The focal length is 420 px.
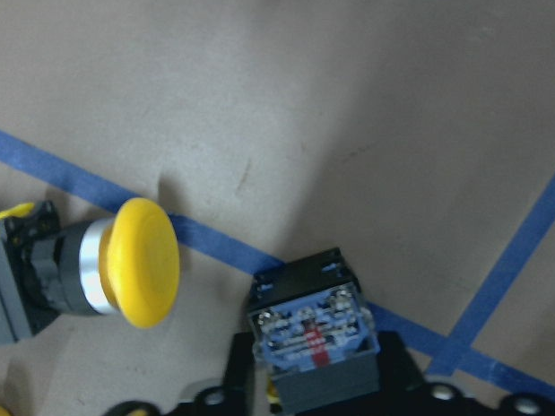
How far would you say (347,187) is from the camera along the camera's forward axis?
5.58 inches

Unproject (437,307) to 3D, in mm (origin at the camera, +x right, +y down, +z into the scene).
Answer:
(60, 37, 154)

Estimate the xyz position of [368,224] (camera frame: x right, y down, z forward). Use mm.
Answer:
(32, 6, 145)

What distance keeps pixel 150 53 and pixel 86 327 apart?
10.1 cm

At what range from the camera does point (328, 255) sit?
14.3 centimetres

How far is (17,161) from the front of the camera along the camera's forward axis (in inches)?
5.45

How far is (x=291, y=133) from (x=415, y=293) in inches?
2.93

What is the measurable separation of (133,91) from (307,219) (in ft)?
0.23

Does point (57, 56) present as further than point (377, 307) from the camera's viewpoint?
No

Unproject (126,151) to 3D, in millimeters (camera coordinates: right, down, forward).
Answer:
(-50, -19, 138)

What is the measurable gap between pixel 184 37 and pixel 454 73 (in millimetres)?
86

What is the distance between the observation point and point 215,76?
13.2 cm

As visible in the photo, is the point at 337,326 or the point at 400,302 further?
the point at 400,302

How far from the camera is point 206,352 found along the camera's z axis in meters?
0.16

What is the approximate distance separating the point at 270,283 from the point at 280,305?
0.02 metres

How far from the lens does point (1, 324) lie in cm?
11.9

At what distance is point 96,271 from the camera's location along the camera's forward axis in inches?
4.48

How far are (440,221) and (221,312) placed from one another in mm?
85

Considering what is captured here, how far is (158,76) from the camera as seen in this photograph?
132 millimetres

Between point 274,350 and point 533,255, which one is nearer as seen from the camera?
point 274,350

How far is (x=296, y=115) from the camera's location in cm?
13.5
